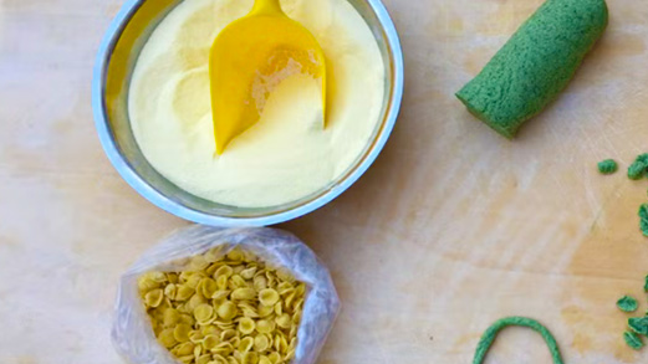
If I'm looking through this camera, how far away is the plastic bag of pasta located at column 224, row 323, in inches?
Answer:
roughly 34.6 inches
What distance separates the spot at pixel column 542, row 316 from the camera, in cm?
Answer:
roughly 92.2 centimeters
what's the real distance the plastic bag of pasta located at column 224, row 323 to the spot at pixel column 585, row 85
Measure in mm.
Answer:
roughly 377 millimeters
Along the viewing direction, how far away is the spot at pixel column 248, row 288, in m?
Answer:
roughly 0.878 meters
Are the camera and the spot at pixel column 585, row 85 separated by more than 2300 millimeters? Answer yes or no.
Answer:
no
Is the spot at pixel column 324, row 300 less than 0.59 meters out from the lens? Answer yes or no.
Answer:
no
